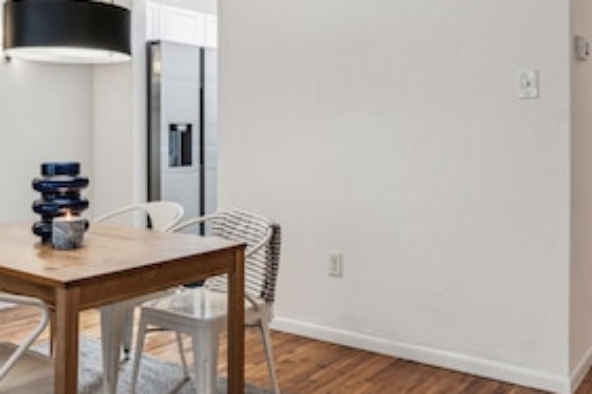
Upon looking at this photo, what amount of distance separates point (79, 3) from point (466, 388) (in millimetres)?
2343

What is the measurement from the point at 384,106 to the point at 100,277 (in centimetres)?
193

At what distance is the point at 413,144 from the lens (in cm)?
332

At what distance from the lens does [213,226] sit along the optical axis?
10.7 feet

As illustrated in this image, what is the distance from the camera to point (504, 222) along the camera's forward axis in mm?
3077

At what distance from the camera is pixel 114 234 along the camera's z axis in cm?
274

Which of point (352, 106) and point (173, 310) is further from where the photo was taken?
point (352, 106)

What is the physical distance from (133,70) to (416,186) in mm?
2408

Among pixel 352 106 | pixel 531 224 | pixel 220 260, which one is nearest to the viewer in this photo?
pixel 220 260

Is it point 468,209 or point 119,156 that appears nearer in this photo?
point 468,209

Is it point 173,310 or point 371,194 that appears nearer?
point 173,310

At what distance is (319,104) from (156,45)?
5.62 feet

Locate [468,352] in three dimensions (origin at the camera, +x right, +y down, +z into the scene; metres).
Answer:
(0.85, 0.75, 3.24)

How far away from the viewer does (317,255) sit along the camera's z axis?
12.3 feet

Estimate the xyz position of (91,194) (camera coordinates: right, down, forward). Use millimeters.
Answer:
(-1548, -27, 4981)

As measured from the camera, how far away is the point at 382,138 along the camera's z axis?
344 cm

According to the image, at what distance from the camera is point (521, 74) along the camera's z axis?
9.73 ft

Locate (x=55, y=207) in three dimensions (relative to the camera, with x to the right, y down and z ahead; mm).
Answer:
(-920, 35, 2523)

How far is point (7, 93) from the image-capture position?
4.35 metres

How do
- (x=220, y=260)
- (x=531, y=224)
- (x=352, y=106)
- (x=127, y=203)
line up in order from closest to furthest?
(x=220, y=260)
(x=531, y=224)
(x=352, y=106)
(x=127, y=203)

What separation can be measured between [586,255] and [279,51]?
200cm

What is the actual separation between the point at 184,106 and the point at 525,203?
2917 millimetres

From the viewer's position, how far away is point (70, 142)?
15.7 ft
